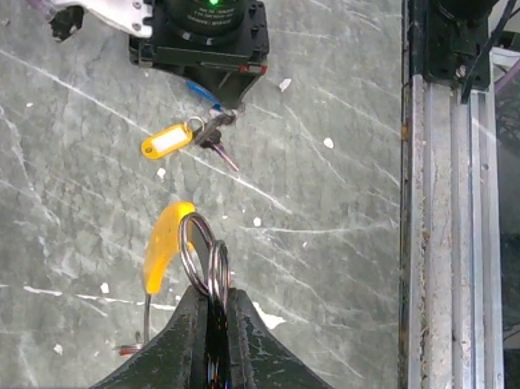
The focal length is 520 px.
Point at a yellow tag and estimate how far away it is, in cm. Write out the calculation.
Location: (178, 135)
Endpoints: (143, 153), (190, 129)
Size in the image = sqrt((190 - 143)^2 + (153 - 129)^2) = 53 px
Real size: about 4.7 cm
Distance = focal length * real size / size in the image = 520 * 4.7 / 53 = 46.1 cm
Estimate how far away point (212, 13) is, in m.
0.344
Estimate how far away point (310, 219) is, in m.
0.471
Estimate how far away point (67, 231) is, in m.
0.436
